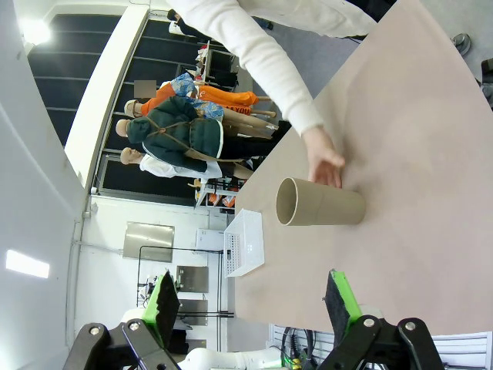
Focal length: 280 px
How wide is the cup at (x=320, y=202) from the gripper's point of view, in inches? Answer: That'd be about 3 inches.
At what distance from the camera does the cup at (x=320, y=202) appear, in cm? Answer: Roughly 46 centimetres.
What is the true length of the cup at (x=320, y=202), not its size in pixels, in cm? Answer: My estimate is 17 centimetres.
